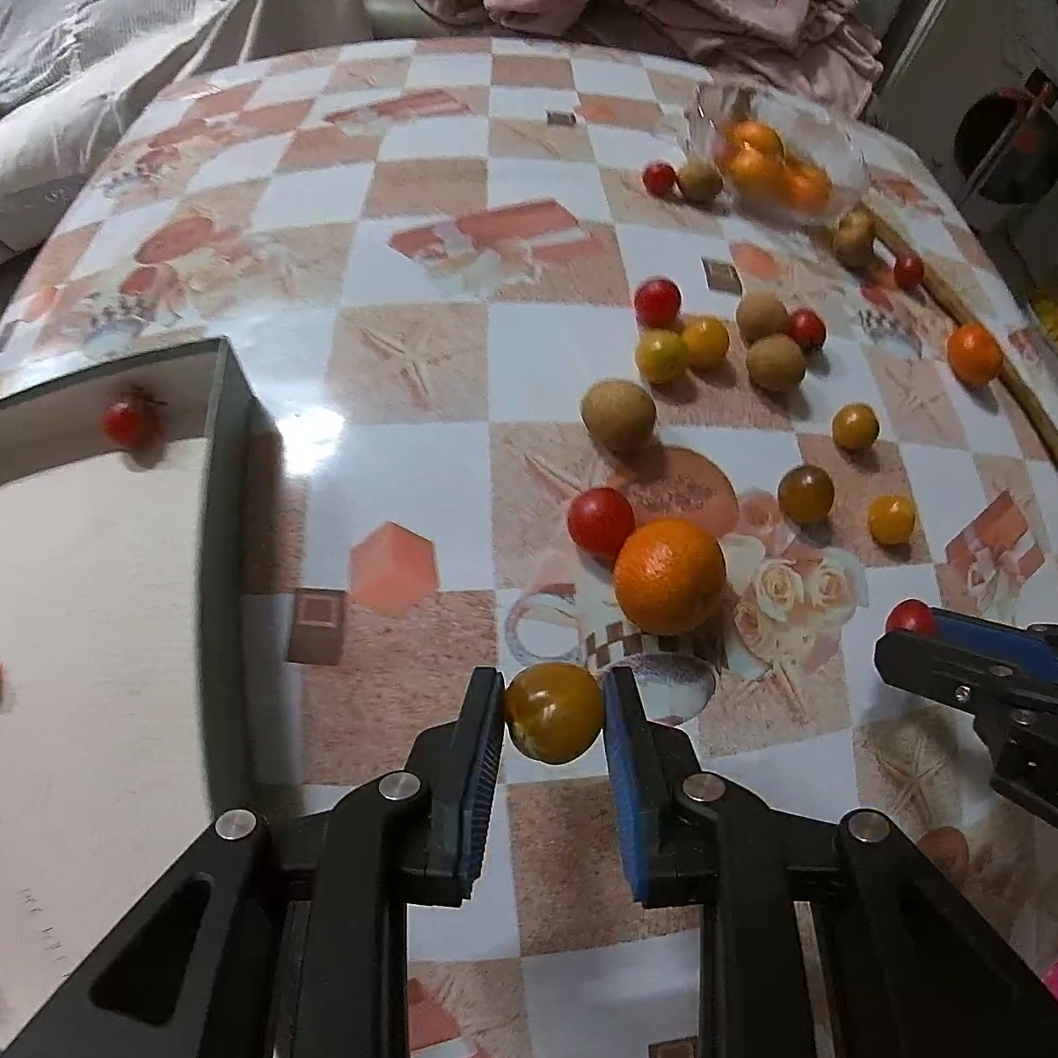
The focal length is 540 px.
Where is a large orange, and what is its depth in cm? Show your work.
Pixel: (667, 572)
Opposite edges: (669, 519), (669, 635)
Apparent size = 635 - 519 = 116 px
Physical size ≈ 3.6 cm
Depth = focal length · physical size / apparent size = 540 · 3.6 / 116 = 16.8 cm
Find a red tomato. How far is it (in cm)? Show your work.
Pixel: (599, 516)
Opposite edges: (580, 548), (618, 492)
Apparent size = √((618 - 580)² + (548 - 492)²) = 68 px
Physical size ≈ 2.2 cm
Depth = focal length · physical size / apparent size = 540 · 2.2 / 68 = 17.5 cm
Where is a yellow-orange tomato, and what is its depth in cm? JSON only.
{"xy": [555, 711], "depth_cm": 10.8}
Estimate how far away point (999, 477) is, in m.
0.238
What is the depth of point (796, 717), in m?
0.178
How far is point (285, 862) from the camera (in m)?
0.060
